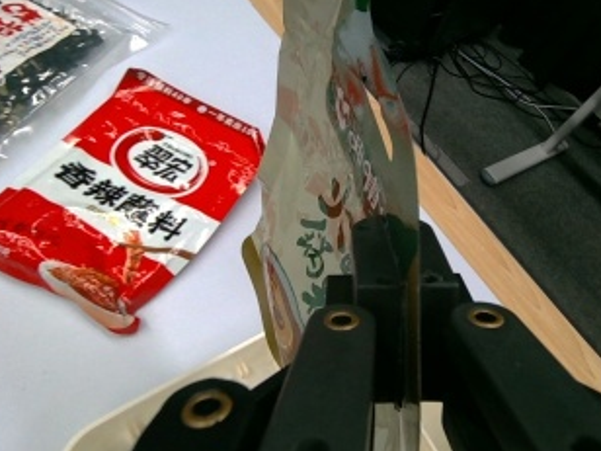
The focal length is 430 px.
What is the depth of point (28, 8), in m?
0.41
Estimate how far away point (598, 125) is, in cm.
187.0
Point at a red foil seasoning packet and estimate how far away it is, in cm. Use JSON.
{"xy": [102, 223], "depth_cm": 33.0}
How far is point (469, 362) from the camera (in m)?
0.06
